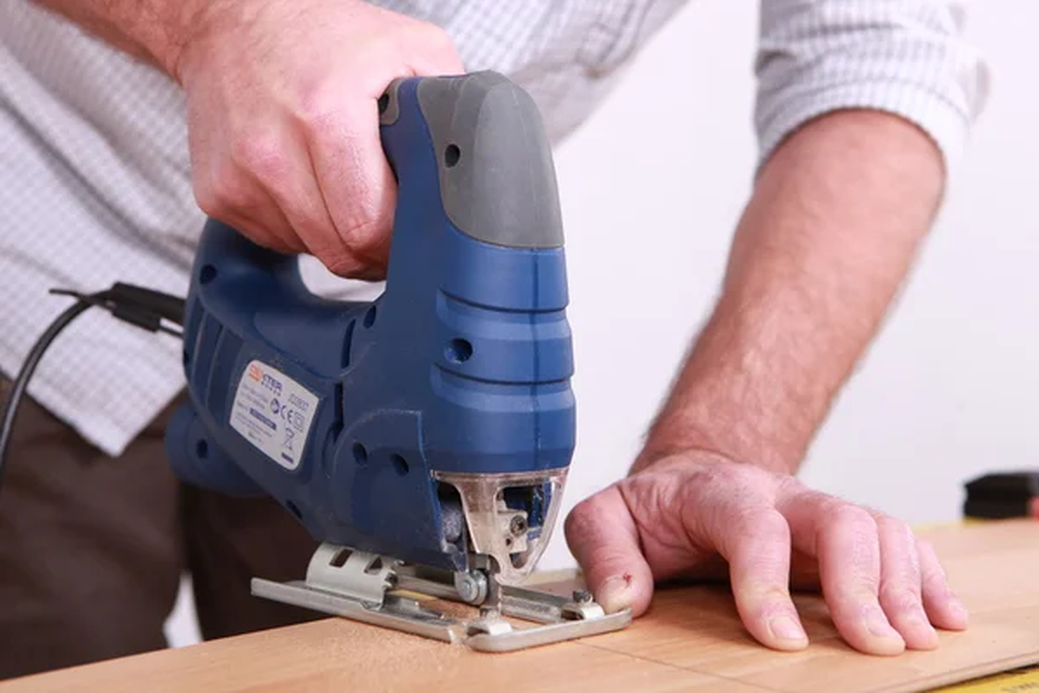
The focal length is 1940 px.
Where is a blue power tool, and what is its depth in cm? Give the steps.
Pixel: (406, 380)
Edges: (385, 624), (437, 78)
Size in pixels = √((437 - 385)² + (624 - 78)²) = 548 px
Physical size ≈ 20.0 cm
Depth = focal length · physical size / size in pixels = 1940 · 20.0 / 548 = 70.8 cm
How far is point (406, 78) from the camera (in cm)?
70.9
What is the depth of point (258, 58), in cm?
72.1
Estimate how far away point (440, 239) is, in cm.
68.8
